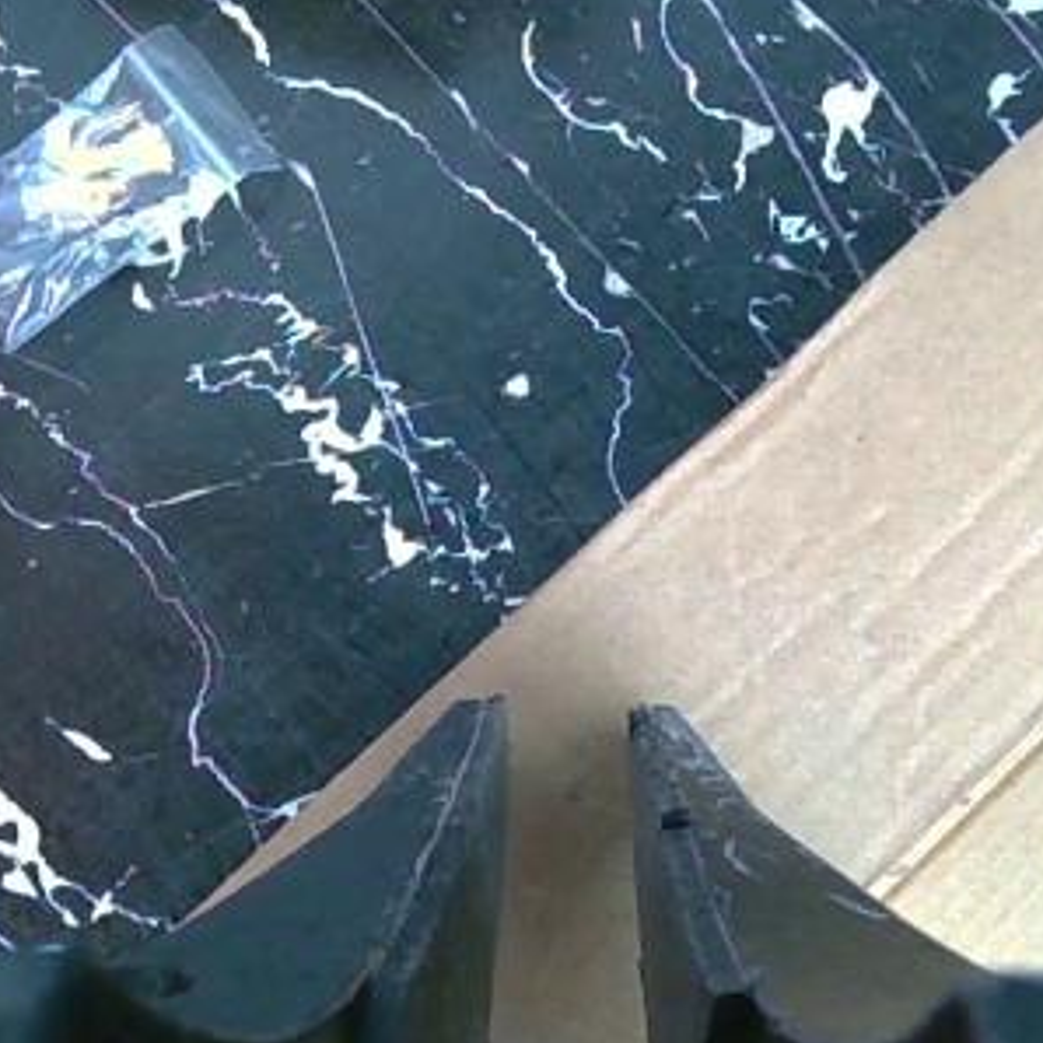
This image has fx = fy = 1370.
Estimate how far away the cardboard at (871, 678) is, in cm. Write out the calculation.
Real size: about 5.0 cm
Endpoints: (675, 467), (978, 793)
Apparent size = sqrt((978 - 675)^2 + (793 - 467)^2) = 445 px
Depth = focal length * real size / apparent size = 1370 * 5.0 / 445 = 15.4 cm
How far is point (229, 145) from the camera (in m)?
0.262
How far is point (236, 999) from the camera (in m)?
0.072
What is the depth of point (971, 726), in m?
0.151
